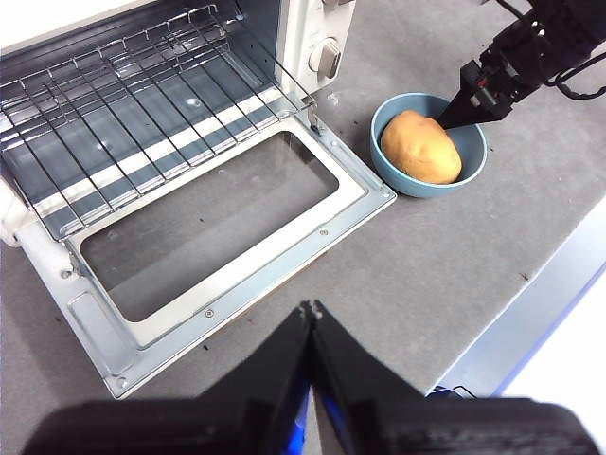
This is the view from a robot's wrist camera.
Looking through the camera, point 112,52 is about 40.5 cm away.
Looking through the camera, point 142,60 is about 42.4 cm away.
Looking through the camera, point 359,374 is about 8.6 cm away.
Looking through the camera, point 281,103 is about 46.3 cm away.
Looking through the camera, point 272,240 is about 37.5 cm away.
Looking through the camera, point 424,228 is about 45.4 cm away.
